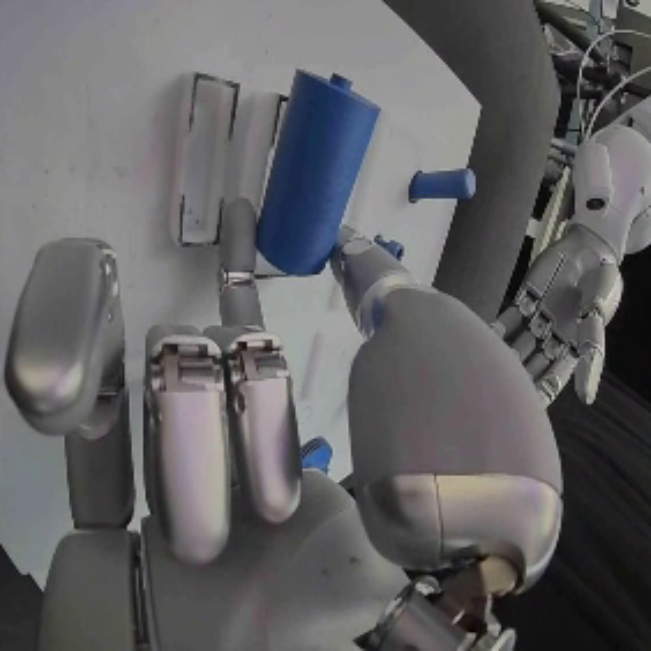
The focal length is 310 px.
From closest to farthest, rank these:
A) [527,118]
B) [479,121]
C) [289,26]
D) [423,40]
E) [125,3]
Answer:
[125,3], [289,26], [423,40], [479,121], [527,118]

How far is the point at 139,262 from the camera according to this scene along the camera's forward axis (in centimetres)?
11.5

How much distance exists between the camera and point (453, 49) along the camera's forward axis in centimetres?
20.1

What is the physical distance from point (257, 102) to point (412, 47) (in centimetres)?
12.6

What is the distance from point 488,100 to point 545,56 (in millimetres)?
256

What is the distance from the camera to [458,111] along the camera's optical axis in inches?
9.04

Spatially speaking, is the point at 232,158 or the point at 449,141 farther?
the point at 449,141

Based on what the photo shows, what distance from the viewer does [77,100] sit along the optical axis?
0.241 ft

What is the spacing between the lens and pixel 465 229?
13.56 inches

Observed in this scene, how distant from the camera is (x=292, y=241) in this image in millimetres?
113

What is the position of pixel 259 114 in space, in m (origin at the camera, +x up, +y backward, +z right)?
(0.068, -0.111, -0.026)

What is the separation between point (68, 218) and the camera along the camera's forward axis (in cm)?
8.7

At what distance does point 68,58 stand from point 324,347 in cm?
19.9

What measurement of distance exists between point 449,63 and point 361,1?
115mm

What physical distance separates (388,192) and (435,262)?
0.127 m

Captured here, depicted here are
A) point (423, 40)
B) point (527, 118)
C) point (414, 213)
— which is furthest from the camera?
point (527, 118)

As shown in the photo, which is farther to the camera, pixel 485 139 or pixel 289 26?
pixel 485 139

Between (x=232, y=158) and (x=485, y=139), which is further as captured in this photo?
(x=485, y=139)

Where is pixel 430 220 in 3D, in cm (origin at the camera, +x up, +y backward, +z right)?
(7.3, -26.0, 9.4)

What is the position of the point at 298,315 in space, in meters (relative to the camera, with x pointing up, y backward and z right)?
(0.005, -0.197, -0.017)

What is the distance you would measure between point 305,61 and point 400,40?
0.250 ft

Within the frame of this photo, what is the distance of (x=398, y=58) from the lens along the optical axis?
0.162 m

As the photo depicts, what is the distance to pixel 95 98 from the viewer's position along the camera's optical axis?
0.077 metres
